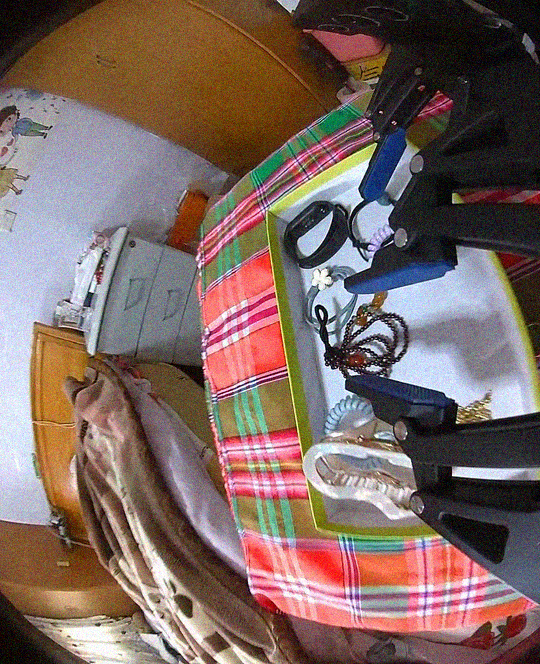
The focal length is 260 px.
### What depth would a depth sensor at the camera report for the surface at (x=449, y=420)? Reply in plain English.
0.06 m or so.

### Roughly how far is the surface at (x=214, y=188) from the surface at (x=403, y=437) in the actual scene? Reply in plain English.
Close to 1.50 m.

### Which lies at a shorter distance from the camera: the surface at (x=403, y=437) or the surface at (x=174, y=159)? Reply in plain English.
Closer: the surface at (x=403, y=437)

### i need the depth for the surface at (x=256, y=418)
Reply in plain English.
It's about 0.22 m away.

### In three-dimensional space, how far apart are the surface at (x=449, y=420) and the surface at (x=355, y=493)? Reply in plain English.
Close to 0.09 m.

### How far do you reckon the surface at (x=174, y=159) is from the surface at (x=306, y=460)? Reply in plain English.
It comes to 1.44 m.

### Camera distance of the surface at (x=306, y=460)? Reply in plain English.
It's 0.14 m away.

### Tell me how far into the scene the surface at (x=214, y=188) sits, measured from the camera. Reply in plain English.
Looks like 1.22 m.

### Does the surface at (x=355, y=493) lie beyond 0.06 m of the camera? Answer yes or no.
Yes

